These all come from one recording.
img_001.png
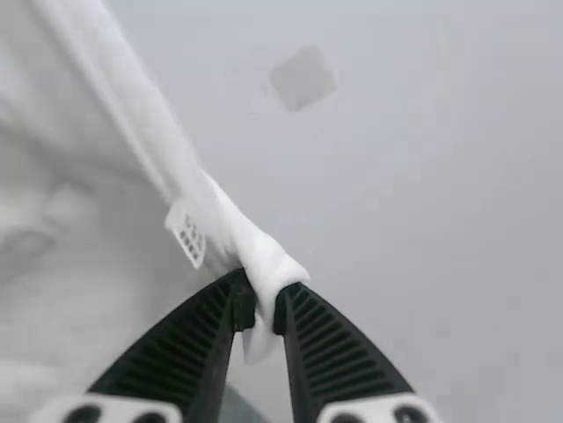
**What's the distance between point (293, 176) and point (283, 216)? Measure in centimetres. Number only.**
5.2

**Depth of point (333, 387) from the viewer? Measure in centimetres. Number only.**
8.3

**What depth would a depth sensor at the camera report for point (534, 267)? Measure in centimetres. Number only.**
47.9

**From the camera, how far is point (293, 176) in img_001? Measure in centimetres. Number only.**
43.7

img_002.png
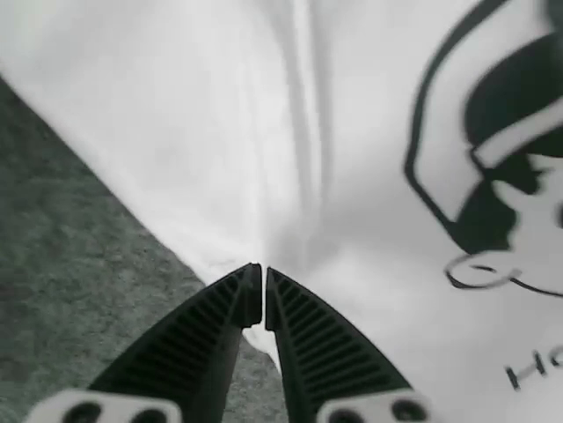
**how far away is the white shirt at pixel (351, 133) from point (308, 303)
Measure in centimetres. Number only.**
5.7

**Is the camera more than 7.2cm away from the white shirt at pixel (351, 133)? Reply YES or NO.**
YES.

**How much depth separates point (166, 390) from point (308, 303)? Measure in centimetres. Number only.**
3.2

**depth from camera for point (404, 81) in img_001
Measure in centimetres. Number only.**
39.1

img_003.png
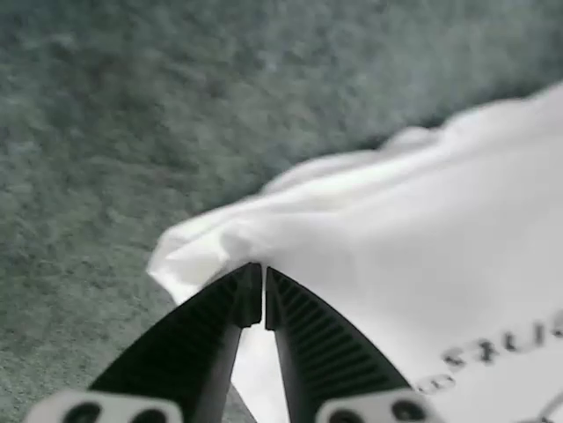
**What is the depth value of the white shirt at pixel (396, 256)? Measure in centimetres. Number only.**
13.4

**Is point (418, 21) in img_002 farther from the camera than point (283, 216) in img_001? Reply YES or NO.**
NO.

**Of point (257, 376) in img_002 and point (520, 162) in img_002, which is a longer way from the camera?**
point (257, 376) in img_002

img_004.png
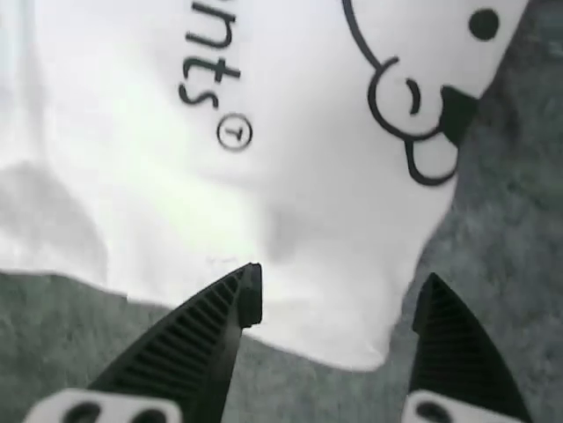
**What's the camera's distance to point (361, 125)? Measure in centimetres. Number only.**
15.4

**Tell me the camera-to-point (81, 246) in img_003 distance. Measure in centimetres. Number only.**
14.9

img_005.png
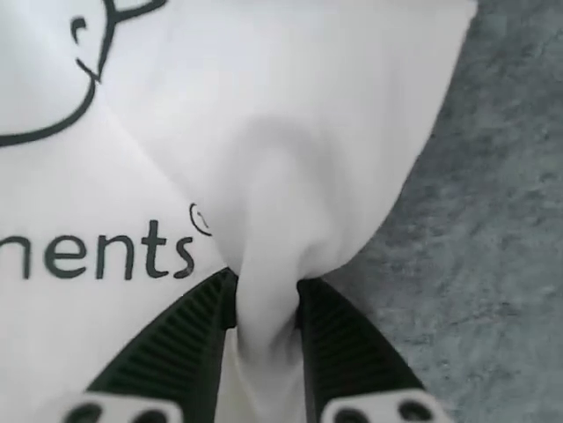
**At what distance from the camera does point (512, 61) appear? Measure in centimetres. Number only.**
16.1

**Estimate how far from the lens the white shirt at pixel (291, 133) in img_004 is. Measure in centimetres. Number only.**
15.6

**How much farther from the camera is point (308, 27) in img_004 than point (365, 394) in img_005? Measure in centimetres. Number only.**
6.5

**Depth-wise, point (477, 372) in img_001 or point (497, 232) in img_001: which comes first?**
point (497, 232) in img_001

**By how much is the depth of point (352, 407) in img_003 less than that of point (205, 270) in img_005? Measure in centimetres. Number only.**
7.1

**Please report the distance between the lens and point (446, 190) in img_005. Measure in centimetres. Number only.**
16.7

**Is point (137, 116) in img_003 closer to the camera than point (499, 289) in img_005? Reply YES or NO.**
YES.

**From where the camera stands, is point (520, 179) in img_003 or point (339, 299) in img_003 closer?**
point (520, 179) in img_003

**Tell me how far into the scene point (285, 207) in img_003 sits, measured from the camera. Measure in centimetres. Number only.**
12.6

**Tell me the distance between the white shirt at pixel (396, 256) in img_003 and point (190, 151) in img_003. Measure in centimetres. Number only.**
7.6

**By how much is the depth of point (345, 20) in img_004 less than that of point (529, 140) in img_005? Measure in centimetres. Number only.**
2.5

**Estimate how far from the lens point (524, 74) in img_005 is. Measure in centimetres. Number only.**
16.3

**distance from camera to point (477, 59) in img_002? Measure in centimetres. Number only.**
11.9

